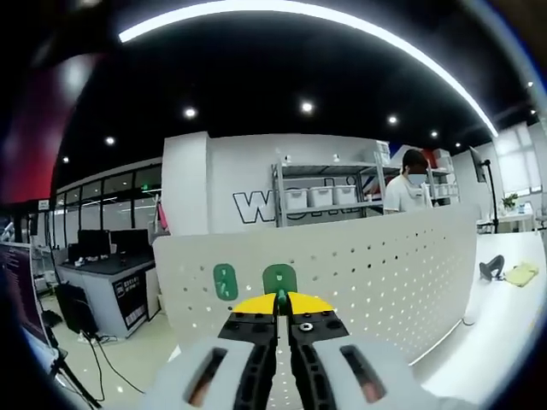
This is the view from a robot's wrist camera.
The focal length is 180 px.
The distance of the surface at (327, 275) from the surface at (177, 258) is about 0.178 metres.
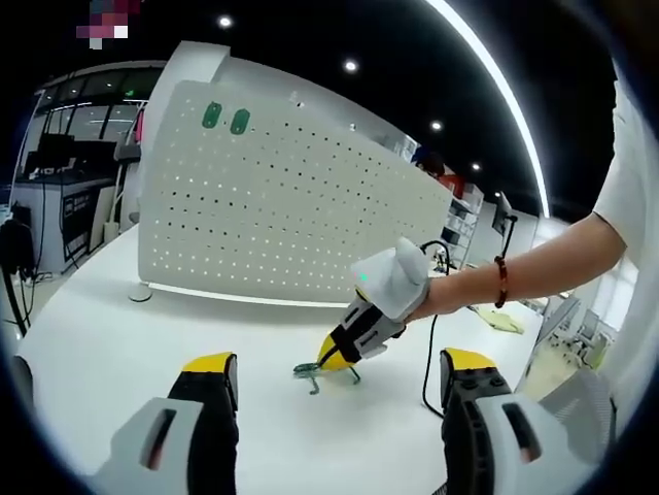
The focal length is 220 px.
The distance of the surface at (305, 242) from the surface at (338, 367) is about 0.235 metres.
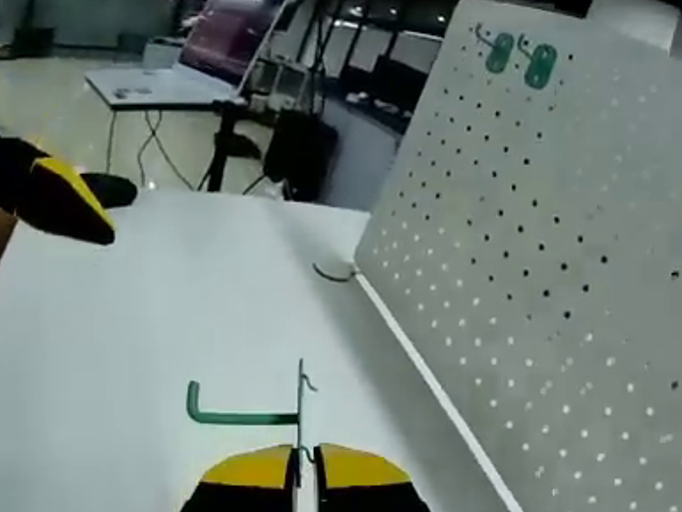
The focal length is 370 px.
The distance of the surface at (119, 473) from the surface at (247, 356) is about 0.151 metres.
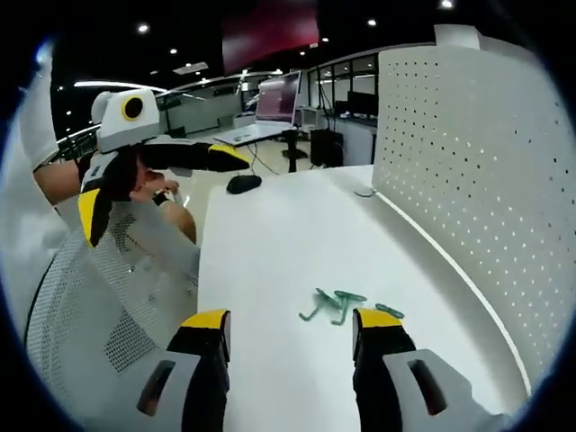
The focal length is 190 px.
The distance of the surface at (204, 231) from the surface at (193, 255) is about 0.070 metres.
